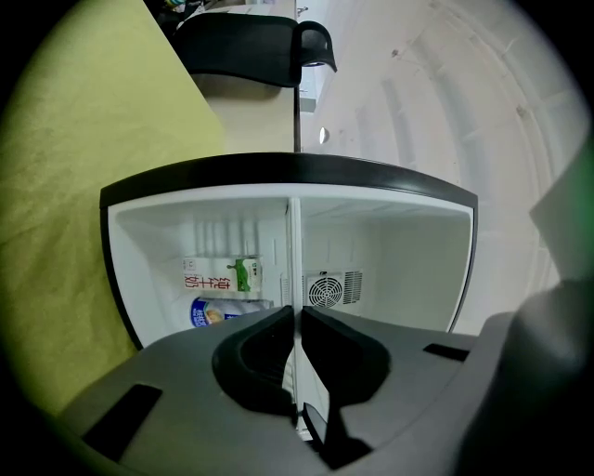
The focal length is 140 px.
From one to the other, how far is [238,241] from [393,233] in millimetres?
332

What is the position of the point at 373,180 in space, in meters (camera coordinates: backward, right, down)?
(-0.091, 0.055, -0.041)

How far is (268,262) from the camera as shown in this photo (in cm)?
29.2

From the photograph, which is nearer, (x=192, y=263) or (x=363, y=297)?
(x=192, y=263)

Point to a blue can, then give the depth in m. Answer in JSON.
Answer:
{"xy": [215, 312], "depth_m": 0.176}

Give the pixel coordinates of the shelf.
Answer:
(292, 246)

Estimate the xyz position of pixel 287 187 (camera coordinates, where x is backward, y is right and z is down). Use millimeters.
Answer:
(-86, -7, -31)

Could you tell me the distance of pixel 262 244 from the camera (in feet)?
0.927

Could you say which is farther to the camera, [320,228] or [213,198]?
[320,228]

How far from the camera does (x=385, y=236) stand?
0.990 ft

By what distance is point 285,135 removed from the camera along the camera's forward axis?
0.449m

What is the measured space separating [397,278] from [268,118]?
25.77 inches

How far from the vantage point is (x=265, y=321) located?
0.253ft

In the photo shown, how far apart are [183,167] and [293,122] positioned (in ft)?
1.798

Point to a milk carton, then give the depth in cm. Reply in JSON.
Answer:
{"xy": [223, 276], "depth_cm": 17.7}

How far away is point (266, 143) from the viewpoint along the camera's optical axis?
0.438 metres

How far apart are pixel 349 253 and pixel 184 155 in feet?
1.420

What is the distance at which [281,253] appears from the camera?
292mm

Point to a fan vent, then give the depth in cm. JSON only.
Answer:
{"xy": [325, 291], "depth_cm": 31.1}

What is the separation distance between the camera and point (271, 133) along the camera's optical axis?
43.9 centimetres

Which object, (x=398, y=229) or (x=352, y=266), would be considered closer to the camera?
(x=398, y=229)
